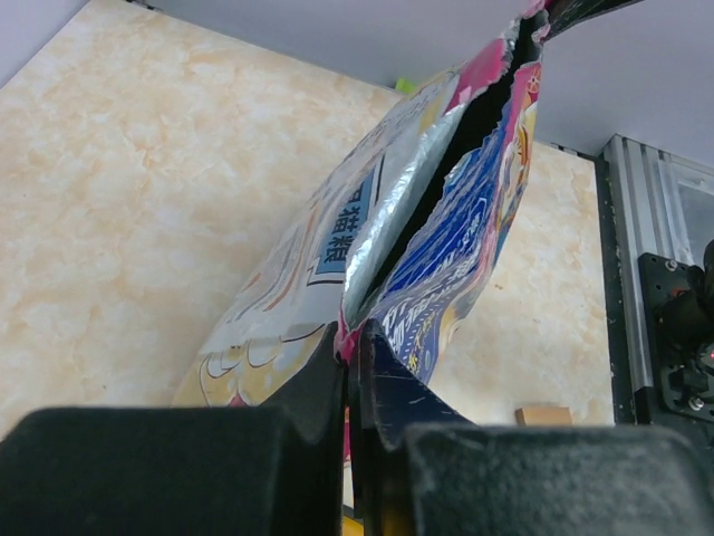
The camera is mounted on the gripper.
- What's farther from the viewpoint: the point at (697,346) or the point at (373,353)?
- The point at (697,346)
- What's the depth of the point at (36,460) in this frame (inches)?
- Around 1.2 inches
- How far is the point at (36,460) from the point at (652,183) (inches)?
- Around 31.1 inches
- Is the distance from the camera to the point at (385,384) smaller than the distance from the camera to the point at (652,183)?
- Yes
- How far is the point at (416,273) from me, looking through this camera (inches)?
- Around 5.8 inches
